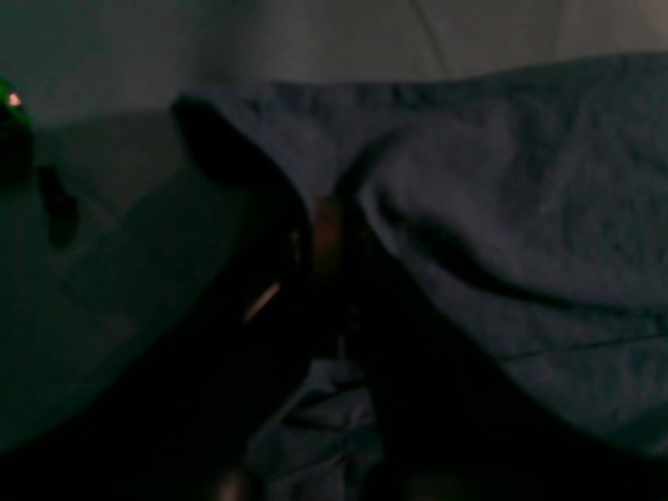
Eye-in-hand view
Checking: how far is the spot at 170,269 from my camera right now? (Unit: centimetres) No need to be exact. The distance between the lens and the spot at 170,269 is 14 centimetres.
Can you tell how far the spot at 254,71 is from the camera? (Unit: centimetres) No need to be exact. The distance from the camera to the spot at 254,71 comes out to 14 centimetres.
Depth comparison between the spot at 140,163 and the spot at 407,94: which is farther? Between the spot at 140,163 and the spot at 407,94, the more distant from the lens is the spot at 407,94.
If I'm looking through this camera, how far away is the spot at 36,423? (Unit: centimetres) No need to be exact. The distance from the camera to the spot at 36,423 is 13 centimetres.
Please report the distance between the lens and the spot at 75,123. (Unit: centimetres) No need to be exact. The distance from the camera to the spot at 75,123 comes out to 12 centimetres.
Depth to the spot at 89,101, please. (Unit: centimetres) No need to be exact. The range from the camera to the spot at 89,101 is 12 centimetres.
